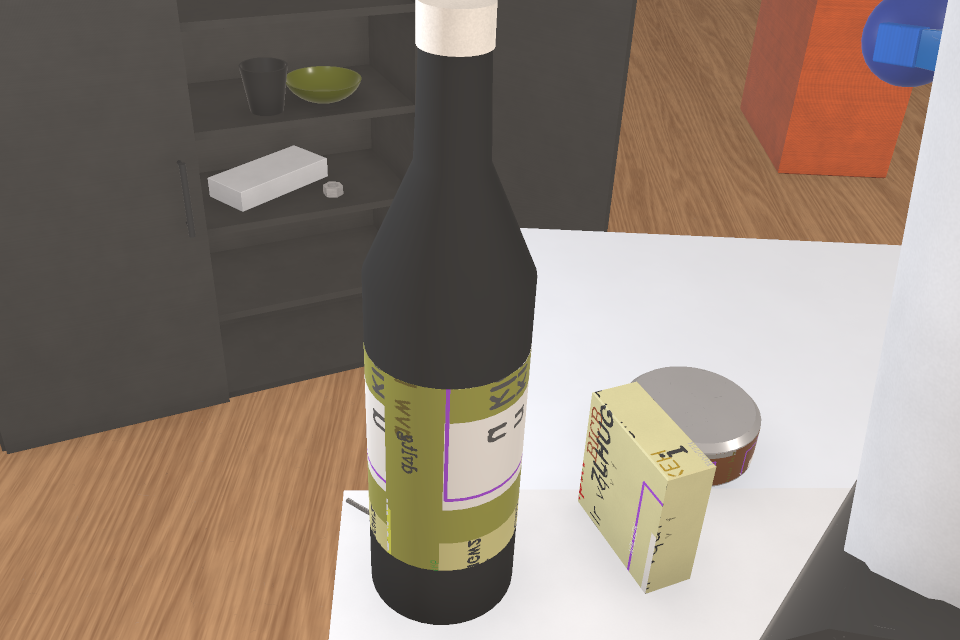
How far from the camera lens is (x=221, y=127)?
152.7cm

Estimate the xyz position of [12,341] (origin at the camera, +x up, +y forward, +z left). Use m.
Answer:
(-0.035, 1.535, 0.763)

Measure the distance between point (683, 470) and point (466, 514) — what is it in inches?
4.31

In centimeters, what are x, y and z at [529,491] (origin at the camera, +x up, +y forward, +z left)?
(-10.2, 56.1, -3.0)

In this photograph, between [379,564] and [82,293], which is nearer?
[379,564]

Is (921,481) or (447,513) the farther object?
(447,513)

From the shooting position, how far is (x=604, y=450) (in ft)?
1.673

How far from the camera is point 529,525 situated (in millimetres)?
537

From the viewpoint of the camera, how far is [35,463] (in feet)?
5.327

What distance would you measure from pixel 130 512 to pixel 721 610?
4.154ft

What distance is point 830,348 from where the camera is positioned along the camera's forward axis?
2.311 ft

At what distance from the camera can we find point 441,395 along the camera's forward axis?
1.301 feet

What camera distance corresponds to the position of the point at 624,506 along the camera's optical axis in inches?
19.71

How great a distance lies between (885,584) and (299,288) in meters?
1.612

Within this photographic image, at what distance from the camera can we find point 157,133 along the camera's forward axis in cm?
146.4

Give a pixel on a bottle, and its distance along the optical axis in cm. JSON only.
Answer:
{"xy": [447, 342], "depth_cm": 38.2}

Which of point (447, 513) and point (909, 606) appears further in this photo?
point (447, 513)

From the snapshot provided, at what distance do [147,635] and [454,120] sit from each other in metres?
1.206
